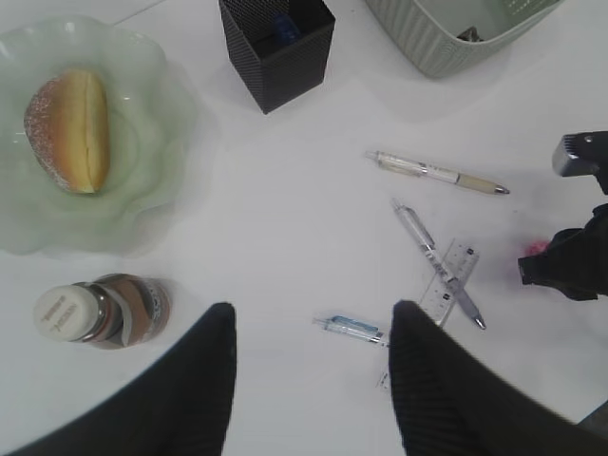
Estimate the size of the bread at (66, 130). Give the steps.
Real size ≈ 10.6 cm
Endpoints: (65, 72), (68, 190)
Apparent size = sqrt((68 - 65)^2 + (190 - 72)^2) = 118 px
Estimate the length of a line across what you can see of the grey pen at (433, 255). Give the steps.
Real size ≈ 14.6 cm
Endpoints: (396, 198), (483, 329)
Apparent size = sqrt((483 - 396)^2 + (329 - 198)^2) = 157 px
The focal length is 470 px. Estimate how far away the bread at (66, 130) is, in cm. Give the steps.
Depth = focal length * real size / apparent size = 470 * 10.6 / 118 = 42.2 cm
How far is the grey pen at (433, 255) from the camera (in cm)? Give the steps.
Depth = focal length * real size / apparent size = 470 * 14.6 / 157 = 43.7 cm
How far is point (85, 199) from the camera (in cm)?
44.2
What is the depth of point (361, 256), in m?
0.45
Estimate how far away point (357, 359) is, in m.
0.43
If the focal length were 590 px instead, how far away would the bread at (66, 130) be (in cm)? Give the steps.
Depth = focal length * real size / apparent size = 590 * 10.6 / 118 = 53.0 cm
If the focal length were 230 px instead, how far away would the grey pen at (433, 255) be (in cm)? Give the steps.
Depth = focal length * real size / apparent size = 230 * 14.6 / 157 = 21.4 cm
